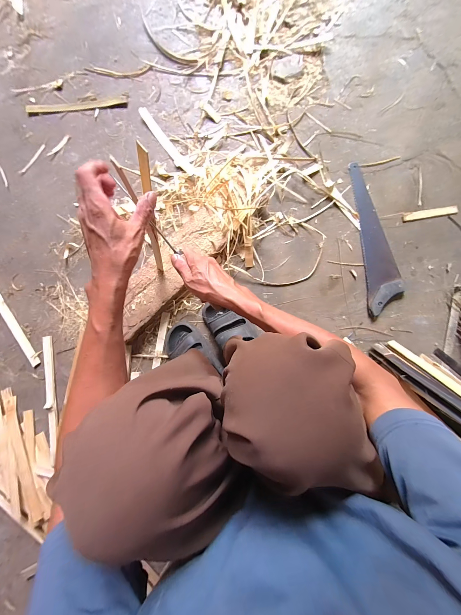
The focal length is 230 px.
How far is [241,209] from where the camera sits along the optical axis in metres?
0.599

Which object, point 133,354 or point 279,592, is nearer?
point 279,592

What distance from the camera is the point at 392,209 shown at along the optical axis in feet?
2.147

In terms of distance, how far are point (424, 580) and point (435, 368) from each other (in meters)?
0.522

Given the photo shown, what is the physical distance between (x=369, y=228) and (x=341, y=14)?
66.0 cm

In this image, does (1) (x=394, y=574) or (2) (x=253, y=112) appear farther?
(2) (x=253, y=112)

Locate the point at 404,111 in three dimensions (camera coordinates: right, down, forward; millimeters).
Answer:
(509, -575, 674)

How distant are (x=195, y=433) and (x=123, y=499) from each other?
6.0 cm

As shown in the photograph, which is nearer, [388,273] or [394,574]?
[394,574]

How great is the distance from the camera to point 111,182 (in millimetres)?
318

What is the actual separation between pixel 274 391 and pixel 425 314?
706 mm

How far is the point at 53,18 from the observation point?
0.724 meters

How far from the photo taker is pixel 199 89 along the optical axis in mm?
695

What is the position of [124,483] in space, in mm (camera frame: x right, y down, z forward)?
(-69, 114, 149)

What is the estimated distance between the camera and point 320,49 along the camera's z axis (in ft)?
2.264

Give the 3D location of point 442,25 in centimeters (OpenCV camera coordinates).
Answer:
(62.5, -83.1, 67.8)

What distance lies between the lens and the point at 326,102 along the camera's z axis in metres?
0.678

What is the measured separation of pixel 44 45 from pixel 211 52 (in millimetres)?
527

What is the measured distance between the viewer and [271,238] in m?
0.658

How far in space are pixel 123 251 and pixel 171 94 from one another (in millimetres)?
706

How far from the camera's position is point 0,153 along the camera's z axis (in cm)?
70.0
